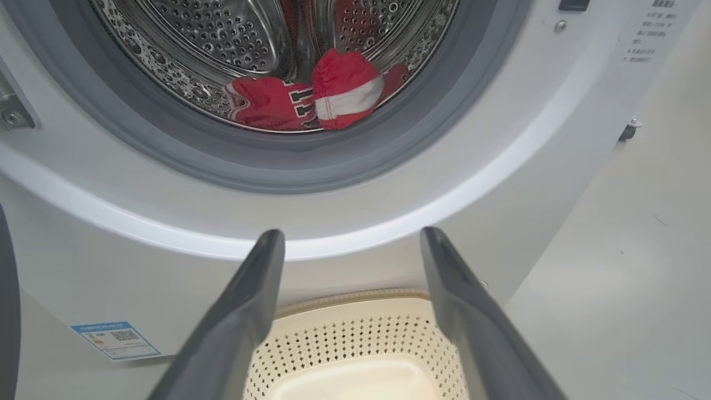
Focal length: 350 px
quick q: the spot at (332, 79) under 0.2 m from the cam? No
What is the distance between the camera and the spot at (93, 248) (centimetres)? 28.6 cm
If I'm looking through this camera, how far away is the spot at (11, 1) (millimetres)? 166 mm
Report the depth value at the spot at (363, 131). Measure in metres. 0.309 m
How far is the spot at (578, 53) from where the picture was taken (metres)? 0.249 m
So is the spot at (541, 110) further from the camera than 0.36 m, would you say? No
